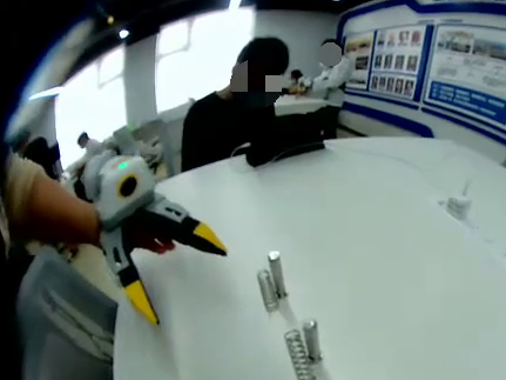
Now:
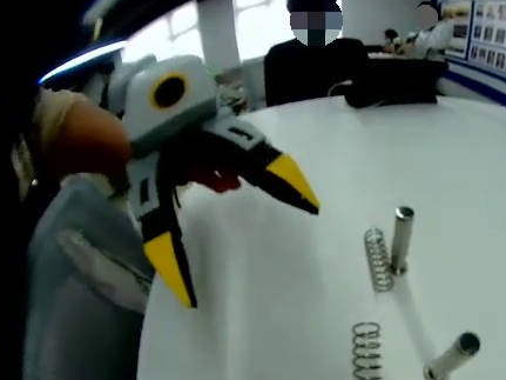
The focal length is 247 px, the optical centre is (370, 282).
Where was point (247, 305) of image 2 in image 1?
[188, 335]
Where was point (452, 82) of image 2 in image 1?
[355, 115]
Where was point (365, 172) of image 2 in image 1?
[259, 226]
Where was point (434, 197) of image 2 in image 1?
[310, 237]
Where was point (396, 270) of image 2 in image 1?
[280, 294]
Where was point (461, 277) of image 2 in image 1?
[329, 291]
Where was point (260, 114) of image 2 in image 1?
[177, 179]
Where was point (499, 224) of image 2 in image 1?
[362, 246]
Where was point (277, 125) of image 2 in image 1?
[193, 188]
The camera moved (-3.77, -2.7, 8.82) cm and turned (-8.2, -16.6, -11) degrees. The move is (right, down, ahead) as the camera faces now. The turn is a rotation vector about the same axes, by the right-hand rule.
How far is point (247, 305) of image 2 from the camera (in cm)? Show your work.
Match in image 1: (188, 335)
Lens distortion: too large to triangulate
Estimated depth ≈ 17.5 cm
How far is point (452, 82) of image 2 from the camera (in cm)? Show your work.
Match in image 1: (355, 115)
Lens distortion: too large to triangulate
Estimated depth ≈ 275.7 cm
